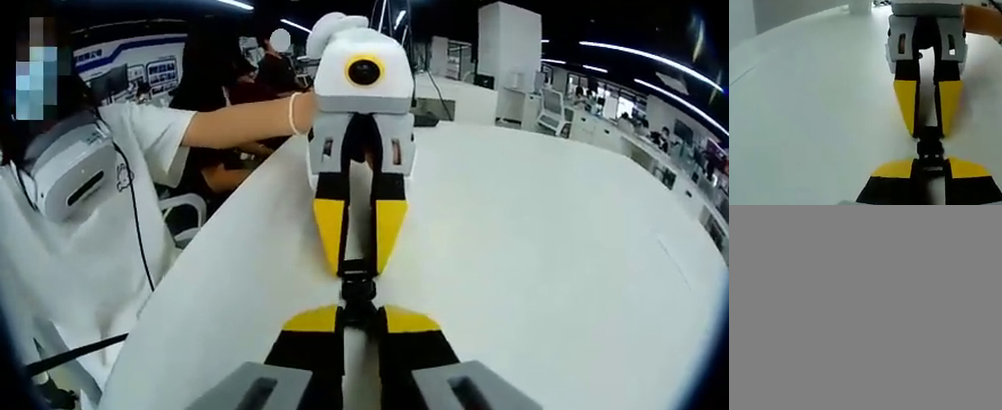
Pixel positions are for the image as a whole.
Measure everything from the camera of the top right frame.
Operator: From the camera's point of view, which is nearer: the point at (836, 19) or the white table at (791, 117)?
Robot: That would be the white table at (791, 117).
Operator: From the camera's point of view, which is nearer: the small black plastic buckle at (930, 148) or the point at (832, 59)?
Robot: That would be the small black plastic buckle at (930, 148).
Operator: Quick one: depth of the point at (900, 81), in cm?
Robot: Estimated at 16.0 centimeters.
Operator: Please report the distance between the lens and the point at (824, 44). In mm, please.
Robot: Looks like 421 millimeters.
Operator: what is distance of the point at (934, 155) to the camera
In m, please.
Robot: Approximately 0.126 meters.
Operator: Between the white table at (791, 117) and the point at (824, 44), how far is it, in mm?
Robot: Roughly 275 millimeters.
